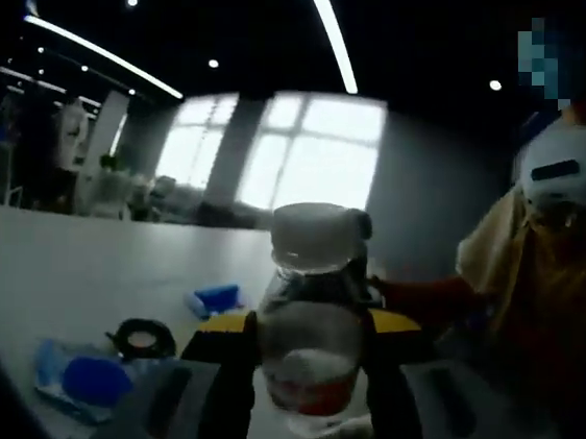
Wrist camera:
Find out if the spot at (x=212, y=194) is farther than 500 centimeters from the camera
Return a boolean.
false

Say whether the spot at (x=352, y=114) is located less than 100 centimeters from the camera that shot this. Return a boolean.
false

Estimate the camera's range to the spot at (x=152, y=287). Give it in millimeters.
459

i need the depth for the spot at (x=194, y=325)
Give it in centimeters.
38.6

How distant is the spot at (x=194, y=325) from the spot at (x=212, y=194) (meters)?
2.980

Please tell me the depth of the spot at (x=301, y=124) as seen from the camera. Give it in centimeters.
275.9

